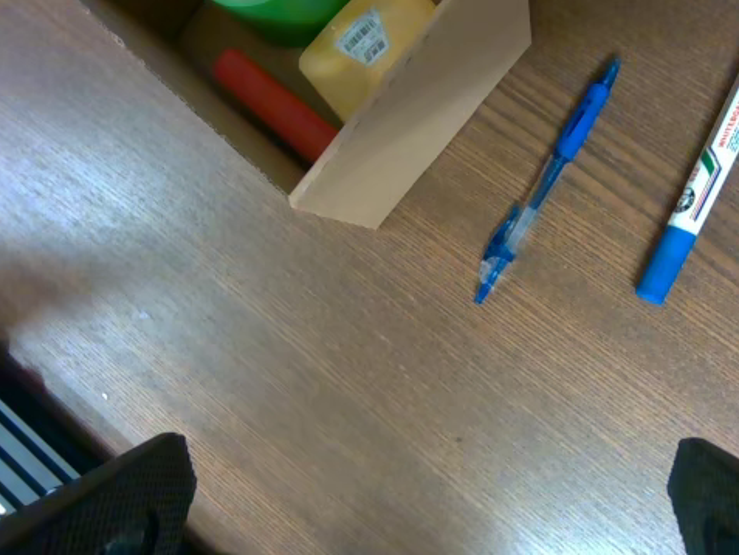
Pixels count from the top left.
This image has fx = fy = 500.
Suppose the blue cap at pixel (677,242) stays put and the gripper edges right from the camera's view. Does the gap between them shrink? yes
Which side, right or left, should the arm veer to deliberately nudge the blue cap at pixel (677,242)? right
